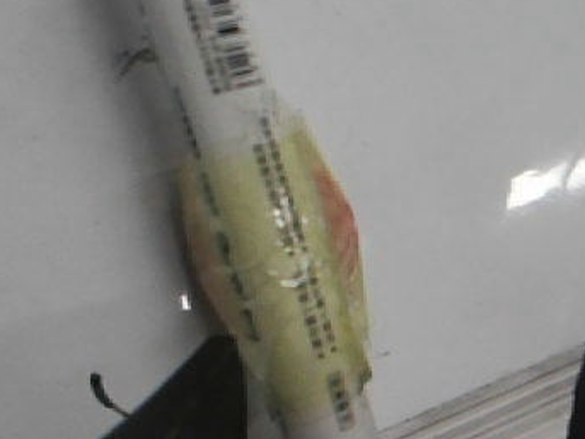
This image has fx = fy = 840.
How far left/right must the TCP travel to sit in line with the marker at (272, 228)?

Left by 2.1 cm.

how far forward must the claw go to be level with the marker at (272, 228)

2.0 cm.

